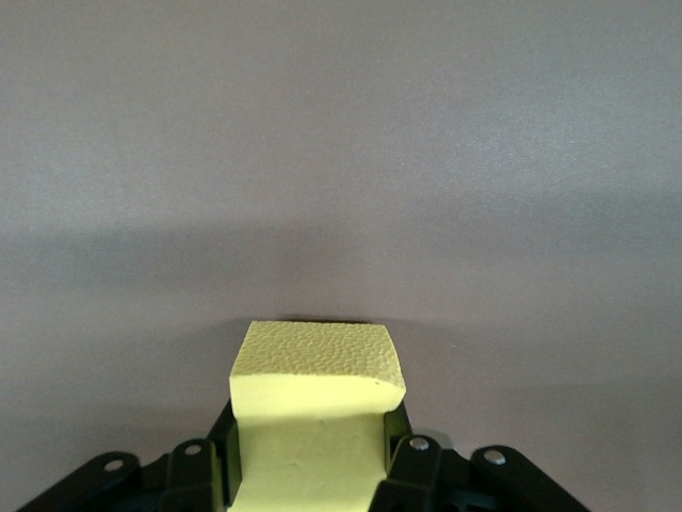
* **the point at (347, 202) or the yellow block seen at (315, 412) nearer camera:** The yellow block seen at (315, 412).
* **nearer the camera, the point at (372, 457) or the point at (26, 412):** The point at (372, 457).
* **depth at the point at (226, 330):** 20.4 centimetres.
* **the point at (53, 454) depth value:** 21.3 centimetres.
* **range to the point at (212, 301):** 20.2 centimetres.
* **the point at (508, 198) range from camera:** 19.7 centimetres.
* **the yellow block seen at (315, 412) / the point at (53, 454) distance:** 16.9 centimetres.
